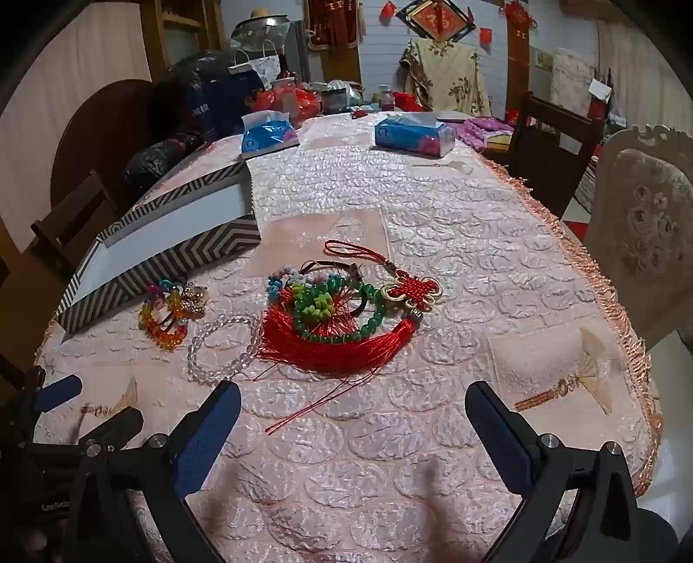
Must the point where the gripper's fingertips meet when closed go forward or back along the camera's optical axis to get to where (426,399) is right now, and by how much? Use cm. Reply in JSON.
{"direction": "forward", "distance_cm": 2.0}

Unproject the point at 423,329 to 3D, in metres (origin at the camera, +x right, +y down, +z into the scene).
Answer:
(0.053, 0.015, 0.182)

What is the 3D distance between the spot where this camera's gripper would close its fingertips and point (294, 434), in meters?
0.052

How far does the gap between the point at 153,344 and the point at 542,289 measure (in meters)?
0.355

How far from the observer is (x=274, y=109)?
0.652 metres

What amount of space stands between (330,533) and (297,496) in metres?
0.028

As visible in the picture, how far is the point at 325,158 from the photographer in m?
0.434

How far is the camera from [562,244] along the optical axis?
0.227 meters

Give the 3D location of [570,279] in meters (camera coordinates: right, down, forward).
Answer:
(0.218, -0.027, 0.194)

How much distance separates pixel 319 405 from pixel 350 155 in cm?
43.8

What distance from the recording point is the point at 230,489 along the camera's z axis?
0.119 meters

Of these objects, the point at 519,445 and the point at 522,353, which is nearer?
the point at 519,445

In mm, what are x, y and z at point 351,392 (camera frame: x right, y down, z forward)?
(2, 52, 158)

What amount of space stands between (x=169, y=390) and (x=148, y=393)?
0.025m

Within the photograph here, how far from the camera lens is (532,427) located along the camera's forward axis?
0.410 feet

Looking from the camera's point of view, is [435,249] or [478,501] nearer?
[478,501]

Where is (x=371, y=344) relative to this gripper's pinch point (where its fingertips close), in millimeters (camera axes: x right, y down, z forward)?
(14, -13, 42)

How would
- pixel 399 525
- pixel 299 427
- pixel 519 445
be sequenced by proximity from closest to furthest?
pixel 519 445
pixel 399 525
pixel 299 427

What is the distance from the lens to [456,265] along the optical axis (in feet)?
0.722

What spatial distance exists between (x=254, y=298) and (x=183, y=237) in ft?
0.642

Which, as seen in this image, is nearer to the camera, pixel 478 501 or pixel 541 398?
pixel 478 501

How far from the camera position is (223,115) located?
27.92 inches

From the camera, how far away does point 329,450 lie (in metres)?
0.136

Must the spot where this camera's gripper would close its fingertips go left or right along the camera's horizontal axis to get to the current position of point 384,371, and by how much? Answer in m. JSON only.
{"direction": "right", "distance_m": 0.022}

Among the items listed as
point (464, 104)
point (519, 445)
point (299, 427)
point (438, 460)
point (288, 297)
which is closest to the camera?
point (519, 445)

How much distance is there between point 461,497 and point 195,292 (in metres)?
0.261

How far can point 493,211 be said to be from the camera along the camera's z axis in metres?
0.275
